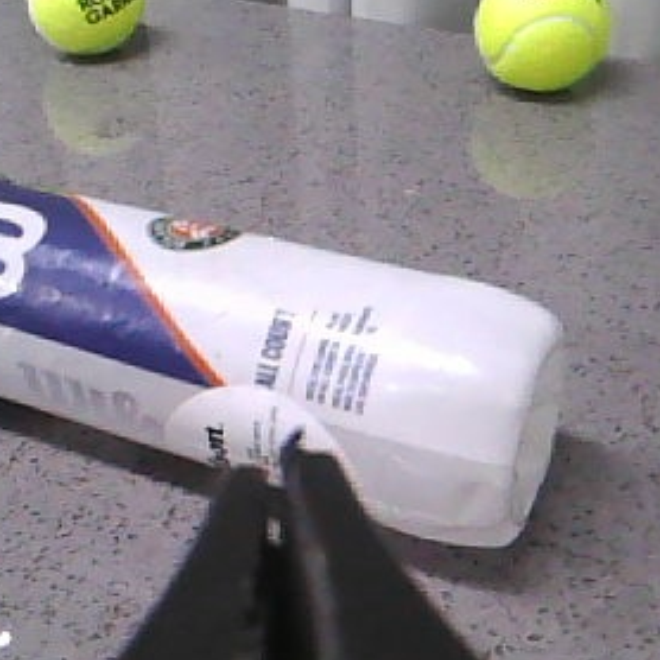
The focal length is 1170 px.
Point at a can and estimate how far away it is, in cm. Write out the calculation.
Location: (202, 343)
Edges: (189, 456), (261, 235)
Size in the image = √((261 - 189)² + (456 - 235)²) = 232 px
Physical size ≈ 6.9 cm
Depth = focal length · physical size / size in the image = 1170 · 6.9 / 232 = 34.8 cm
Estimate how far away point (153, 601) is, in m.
0.333
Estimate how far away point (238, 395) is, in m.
0.324
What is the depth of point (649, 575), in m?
0.336
